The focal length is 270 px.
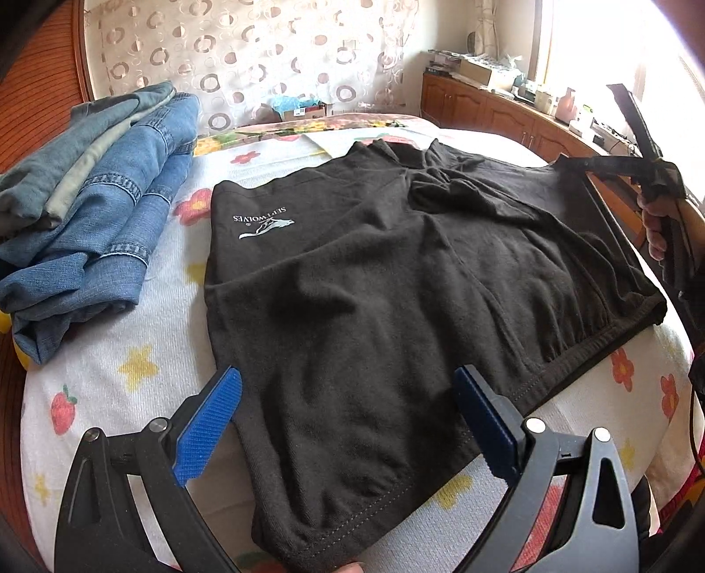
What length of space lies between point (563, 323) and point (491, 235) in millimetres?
80

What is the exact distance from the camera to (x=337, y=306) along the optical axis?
0.13 metres

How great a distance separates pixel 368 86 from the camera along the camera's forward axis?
1.50 m

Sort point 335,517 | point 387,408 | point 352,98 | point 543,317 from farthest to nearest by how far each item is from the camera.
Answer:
1. point 352,98
2. point 543,317
3. point 387,408
4. point 335,517

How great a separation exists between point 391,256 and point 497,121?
1.67m

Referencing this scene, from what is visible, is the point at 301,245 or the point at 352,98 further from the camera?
the point at 352,98

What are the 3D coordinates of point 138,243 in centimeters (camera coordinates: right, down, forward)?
(-14.1, -3.7, 14.4)

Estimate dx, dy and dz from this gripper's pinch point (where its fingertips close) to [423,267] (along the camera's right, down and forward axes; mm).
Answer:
(44, -52, 17)

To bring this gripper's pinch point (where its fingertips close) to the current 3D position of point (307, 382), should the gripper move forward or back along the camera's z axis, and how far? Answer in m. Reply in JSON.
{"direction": "back", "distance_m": 0.025}

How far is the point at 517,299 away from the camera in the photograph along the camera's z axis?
0.14m

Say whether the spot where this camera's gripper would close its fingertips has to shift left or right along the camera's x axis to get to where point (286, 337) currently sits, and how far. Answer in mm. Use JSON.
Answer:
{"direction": "left", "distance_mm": 27}

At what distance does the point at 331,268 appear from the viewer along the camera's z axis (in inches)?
5.45

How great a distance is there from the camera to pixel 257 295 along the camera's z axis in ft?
0.44

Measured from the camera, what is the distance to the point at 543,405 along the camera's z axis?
105 millimetres

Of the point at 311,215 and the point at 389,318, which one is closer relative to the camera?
the point at 389,318

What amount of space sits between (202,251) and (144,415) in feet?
0.38

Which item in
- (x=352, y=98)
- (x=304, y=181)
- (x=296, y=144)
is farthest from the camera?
(x=352, y=98)

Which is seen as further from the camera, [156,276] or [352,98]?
[352,98]

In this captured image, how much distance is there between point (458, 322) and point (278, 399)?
3.52 inches

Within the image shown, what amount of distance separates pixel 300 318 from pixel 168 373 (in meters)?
0.08

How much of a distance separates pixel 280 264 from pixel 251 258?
0.03 m

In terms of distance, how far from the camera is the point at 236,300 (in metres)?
0.13

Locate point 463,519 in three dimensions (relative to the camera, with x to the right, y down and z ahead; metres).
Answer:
(0.049, 0.091, 0.077)

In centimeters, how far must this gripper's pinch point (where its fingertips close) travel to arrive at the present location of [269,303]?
4.9

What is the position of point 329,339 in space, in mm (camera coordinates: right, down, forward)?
(-7, 18, 118)

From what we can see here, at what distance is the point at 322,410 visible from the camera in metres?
0.10

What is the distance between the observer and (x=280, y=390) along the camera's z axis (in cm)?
10.4
